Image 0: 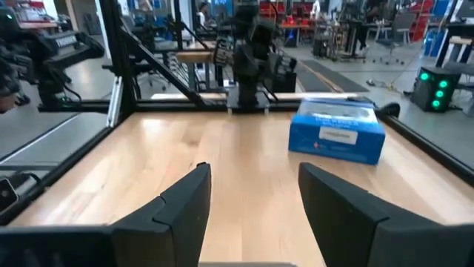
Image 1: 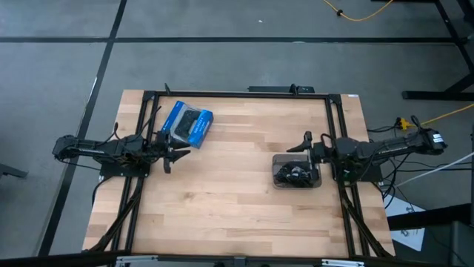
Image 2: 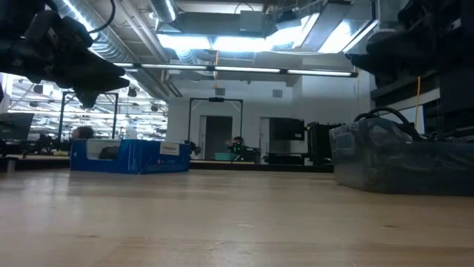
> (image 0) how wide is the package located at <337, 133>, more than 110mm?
yes
